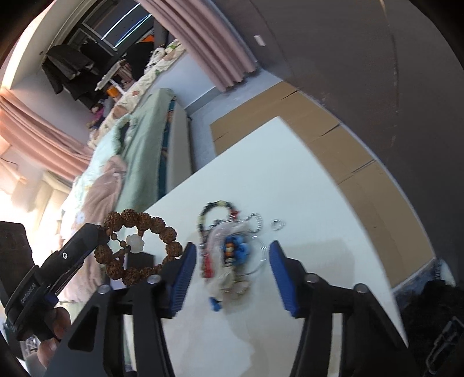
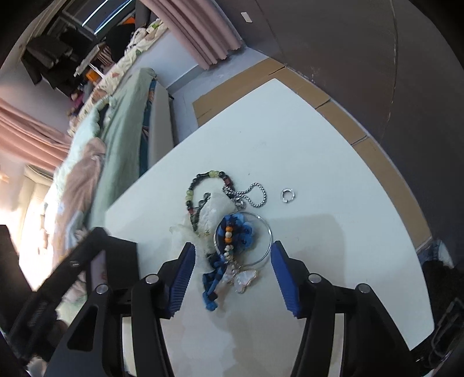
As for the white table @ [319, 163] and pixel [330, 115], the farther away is pixel [330, 115].
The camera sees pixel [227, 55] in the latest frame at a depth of 50.5 inches.
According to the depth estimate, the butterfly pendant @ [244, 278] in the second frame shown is 5.9 inches from the camera.
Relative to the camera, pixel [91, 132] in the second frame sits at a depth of 23.6 inches.
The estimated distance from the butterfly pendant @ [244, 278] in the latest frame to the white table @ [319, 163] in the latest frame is 5.1 inches.
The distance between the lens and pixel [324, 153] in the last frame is 5.9 inches.
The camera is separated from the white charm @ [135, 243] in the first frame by 6.0 inches.
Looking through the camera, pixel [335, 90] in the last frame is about 22.3 inches away.
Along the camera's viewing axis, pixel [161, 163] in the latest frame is 11.1 inches out.
